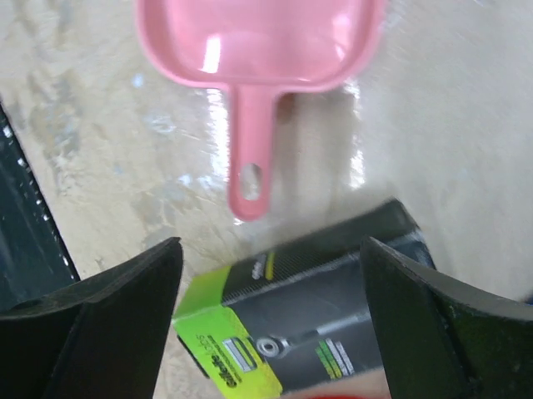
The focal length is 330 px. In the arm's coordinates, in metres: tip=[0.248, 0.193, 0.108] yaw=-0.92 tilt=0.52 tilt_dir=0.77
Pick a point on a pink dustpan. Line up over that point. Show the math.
Pink dustpan: pixel (258, 50)
Where the gripper would land: (280, 180)
Gap right in the picture ≈ -0.014 m
Gap up in the picture ≈ 0.089 m
Picture right, in the arm's axes = (cos(yaw), sin(yaw)) = (cos(-0.92), sin(-0.92)) = (0.606, -0.796)
Picture up, in the arm's axes = (-sin(yaw), cos(yaw)) = (0.796, 0.606)
Move = gap right · picture right + gap up · picture up = -0.014 · (0.606, -0.796) + 0.089 · (0.796, 0.606) = (0.062, 0.065) m
New position = tip + move = (0.248, 0.193) + (0.062, 0.065) = (0.310, 0.258) m
Length of the move = √(0.062² + 0.065²) = 0.090 m
Lined up already (within 0.02 m)? 0.090 ≥ 0.02, so no
